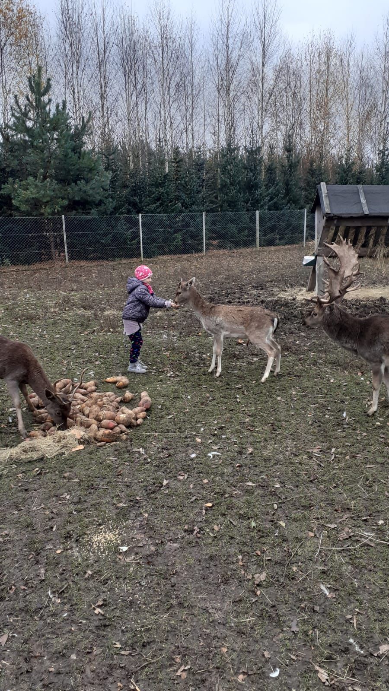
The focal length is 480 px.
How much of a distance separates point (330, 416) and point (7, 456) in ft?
12.0

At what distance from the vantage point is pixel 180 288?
25.4 feet

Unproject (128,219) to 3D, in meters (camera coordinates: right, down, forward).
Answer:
(-2.73, -5.21, 19.92)

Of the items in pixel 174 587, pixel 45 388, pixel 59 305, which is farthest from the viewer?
pixel 59 305

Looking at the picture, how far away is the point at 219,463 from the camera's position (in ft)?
15.8

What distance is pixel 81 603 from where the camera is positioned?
3.17 meters

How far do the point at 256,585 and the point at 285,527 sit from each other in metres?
0.68

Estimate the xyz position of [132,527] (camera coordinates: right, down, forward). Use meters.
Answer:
(-0.50, 1.47, 3.89)

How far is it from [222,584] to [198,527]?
24.5 inches

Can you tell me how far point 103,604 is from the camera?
316 cm

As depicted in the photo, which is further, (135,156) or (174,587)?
(135,156)

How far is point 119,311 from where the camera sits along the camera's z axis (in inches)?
454

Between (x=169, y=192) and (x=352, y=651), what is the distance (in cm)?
2193

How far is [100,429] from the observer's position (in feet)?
17.5

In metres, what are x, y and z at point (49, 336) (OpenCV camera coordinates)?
(-2.80, -0.17, 9.27)

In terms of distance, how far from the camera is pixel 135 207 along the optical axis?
22.3 meters

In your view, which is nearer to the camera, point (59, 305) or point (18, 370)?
point (18, 370)

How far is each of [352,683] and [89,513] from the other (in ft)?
7.62

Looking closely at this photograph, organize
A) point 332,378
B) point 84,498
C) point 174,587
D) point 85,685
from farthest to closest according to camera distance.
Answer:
point 332,378
point 84,498
point 174,587
point 85,685

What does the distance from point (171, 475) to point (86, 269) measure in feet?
48.4

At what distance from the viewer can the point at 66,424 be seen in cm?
549

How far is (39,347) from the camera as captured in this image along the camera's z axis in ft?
27.9

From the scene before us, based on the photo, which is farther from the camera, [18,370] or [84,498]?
[18,370]
